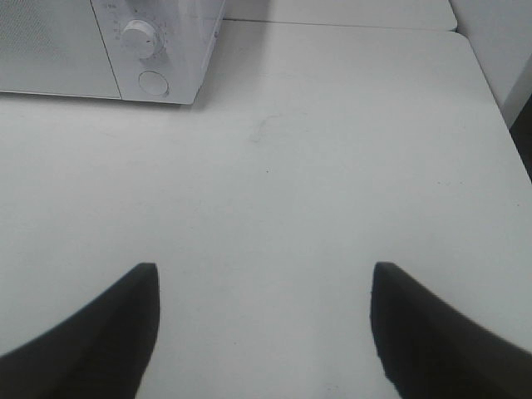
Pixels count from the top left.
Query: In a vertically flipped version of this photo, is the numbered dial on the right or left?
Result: Left.
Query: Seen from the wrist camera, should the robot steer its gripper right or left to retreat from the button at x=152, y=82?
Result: Right.
